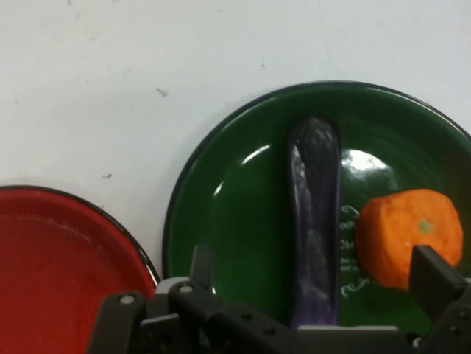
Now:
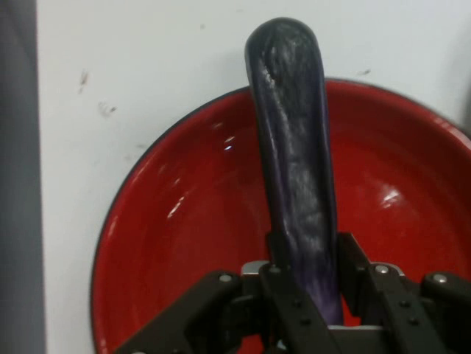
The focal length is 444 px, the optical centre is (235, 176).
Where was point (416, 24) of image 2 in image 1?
[145, 142]
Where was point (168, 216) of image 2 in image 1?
out of view
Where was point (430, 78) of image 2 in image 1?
[145, 193]
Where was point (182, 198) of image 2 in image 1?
out of view
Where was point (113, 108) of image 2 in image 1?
out of view
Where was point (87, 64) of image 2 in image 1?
out of view
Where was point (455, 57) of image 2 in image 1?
[168, 177]
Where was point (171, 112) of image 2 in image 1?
out of view
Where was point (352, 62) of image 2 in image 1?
[89, 170]
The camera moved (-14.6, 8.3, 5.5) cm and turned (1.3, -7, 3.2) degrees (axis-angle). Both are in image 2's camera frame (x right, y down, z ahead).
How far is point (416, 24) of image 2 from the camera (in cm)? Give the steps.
Same point in image 1: (145, 142)
Lens distortion: small
Corrected for the turn = (145, 142) rotated by (-1.3, 7, -3.2) degrees = (199, 156)
Shift in x = 199 - 416 = -217 px
Pixels from centre = 199 - 235 = -36 px
Depth = (focal length * move right - pixels from centre * move ahead) / shift = (444 * (-14.6) - (-36) * 5.5) / (-217) = (-6482.4 - (-198)) / (-217) = -6284.4 / (-217) = 29.0 cm
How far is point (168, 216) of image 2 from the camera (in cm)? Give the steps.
Same point in image 1: out of view, so can't triangulate
Estimated depth ~ 28.7 cm
